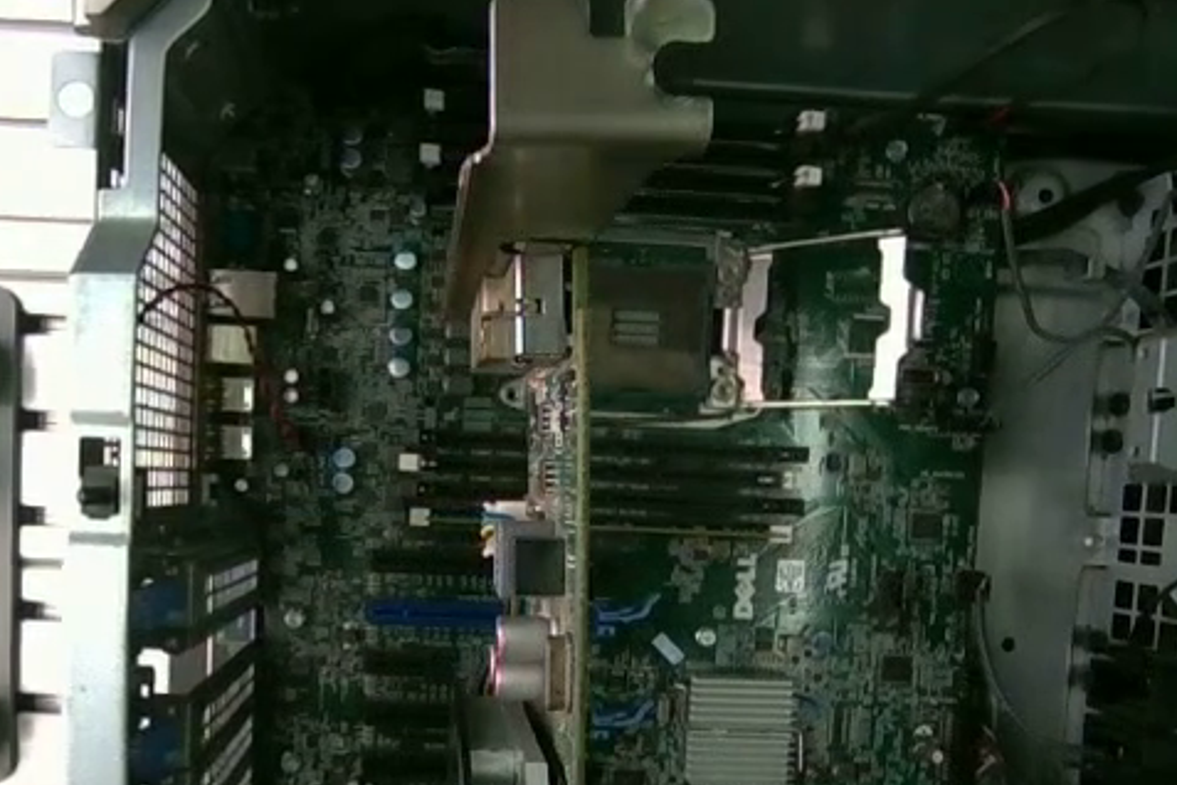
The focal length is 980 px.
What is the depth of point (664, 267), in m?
0.38
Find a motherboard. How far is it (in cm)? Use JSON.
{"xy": [756, 502], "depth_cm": 38.4}
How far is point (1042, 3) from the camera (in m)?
0.30
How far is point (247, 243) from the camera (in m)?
0.37
